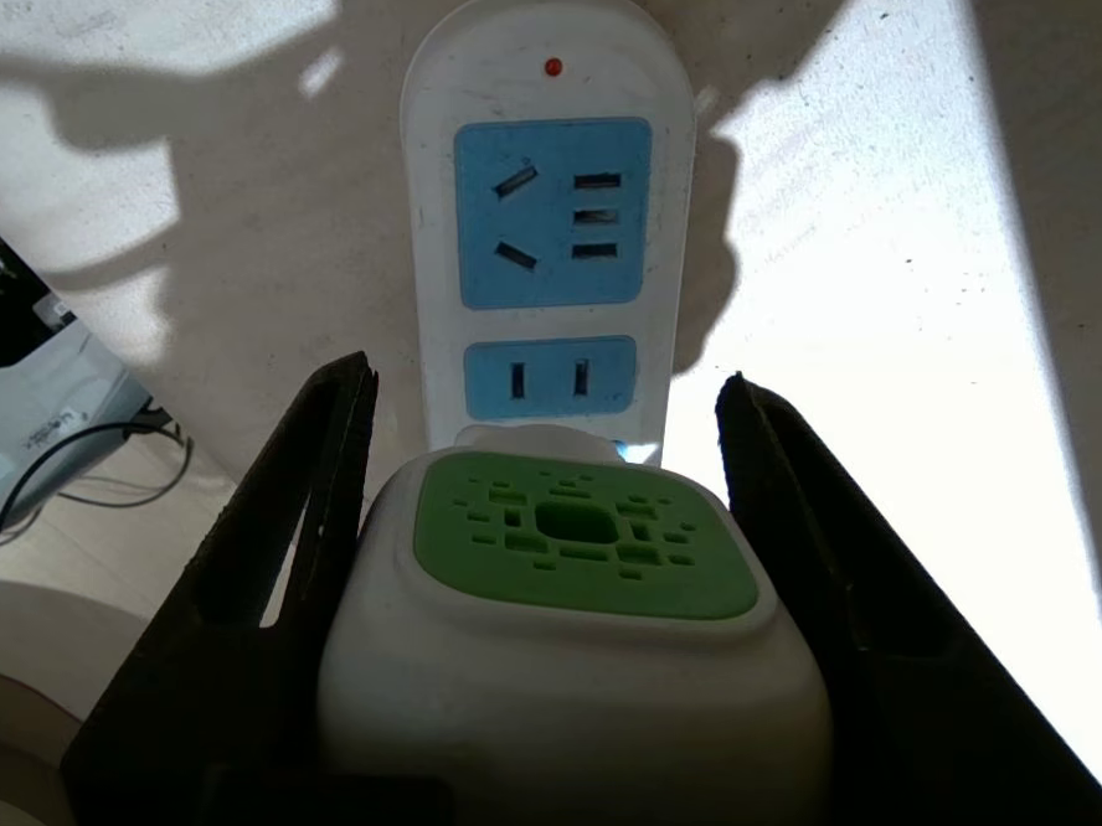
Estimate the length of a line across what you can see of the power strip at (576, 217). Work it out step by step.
True size ≈ 5.4 cm
Endpoints: (410, 207), (687, 224)
Size in pixels = √((687 - 410)² + (224 - 207)²) = 278 px
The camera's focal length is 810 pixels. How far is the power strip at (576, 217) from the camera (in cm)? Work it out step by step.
Depth = focal length · true size / size in pixels = 810 · 5.4 / 278 = 15.7 cm
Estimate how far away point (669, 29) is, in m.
0.165
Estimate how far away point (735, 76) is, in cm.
17.1
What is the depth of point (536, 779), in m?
0.069
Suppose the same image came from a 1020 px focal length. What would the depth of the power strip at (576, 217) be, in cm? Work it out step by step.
Depth = focal length · true size / size in pixels = 1020 · 5.4 / 278 = 19.8 cm
